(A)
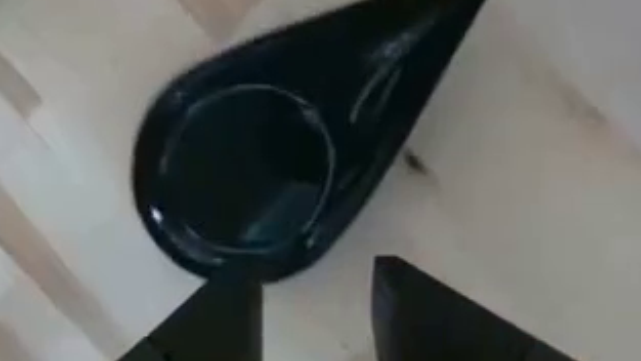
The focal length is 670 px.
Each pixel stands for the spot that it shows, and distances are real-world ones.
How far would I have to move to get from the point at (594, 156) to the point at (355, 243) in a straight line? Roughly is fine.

5 cm.

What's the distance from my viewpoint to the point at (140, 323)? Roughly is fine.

18 cm.

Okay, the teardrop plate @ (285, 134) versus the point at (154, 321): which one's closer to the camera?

The teardrop plate @ (285, 134).

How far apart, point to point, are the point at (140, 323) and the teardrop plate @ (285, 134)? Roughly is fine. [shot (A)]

8 cm.

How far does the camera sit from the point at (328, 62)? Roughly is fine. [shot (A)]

13 cm.

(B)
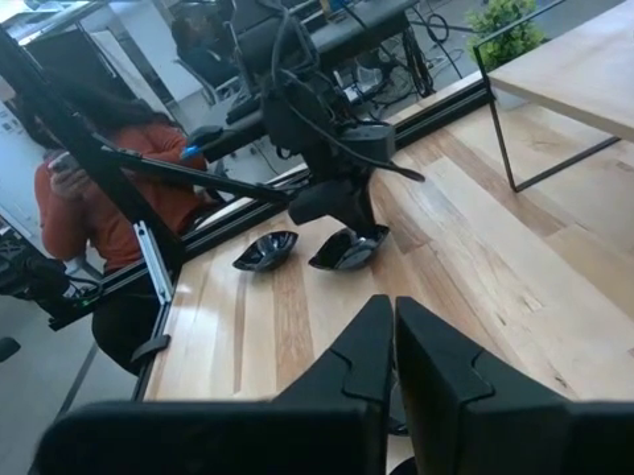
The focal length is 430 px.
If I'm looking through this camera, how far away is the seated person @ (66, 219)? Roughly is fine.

111 cm.

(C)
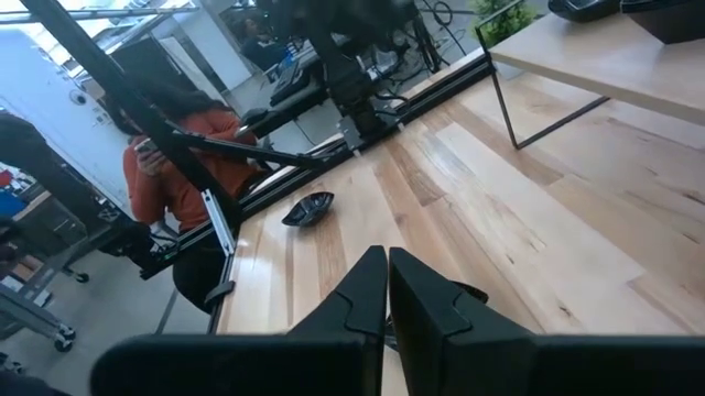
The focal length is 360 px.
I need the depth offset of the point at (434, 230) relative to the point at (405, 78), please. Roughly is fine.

-286 cm.

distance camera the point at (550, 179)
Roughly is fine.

43 cm.

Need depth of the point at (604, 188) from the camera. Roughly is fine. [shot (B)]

44 cm.

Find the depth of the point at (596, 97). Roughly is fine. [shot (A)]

13 cm.

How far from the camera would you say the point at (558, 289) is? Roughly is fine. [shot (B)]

36 cm.

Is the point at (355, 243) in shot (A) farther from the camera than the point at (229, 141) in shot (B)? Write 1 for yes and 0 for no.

0

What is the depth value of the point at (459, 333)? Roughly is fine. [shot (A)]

8 cm.

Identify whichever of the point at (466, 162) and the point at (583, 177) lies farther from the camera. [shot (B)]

The point at (466, 162).

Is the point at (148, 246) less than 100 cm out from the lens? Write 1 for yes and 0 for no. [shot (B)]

1

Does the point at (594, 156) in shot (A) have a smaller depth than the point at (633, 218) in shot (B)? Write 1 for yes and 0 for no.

1

